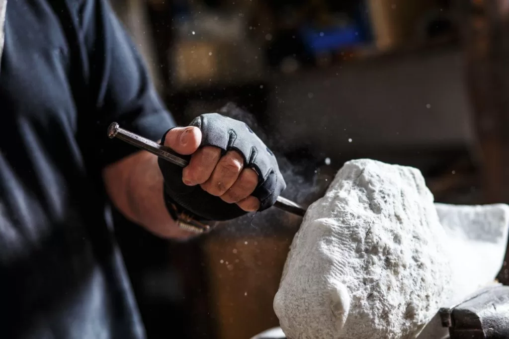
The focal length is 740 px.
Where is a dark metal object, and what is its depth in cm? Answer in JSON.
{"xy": [183, 162], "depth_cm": 66.5}
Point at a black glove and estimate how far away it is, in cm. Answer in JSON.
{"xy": [226, 142], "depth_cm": 66.9}
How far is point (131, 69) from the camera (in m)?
0.894
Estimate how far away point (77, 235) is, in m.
0.856
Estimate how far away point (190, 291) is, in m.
0.912
